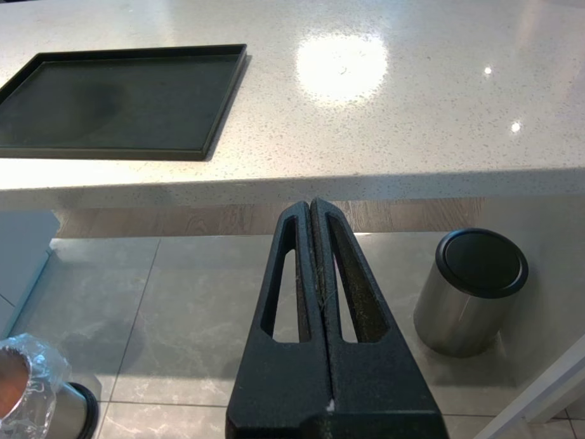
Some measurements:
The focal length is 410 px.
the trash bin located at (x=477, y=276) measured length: 34.6 centimeters
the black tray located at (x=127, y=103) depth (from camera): 54.8 centimeters
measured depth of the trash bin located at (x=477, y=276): 90.9 centimeters
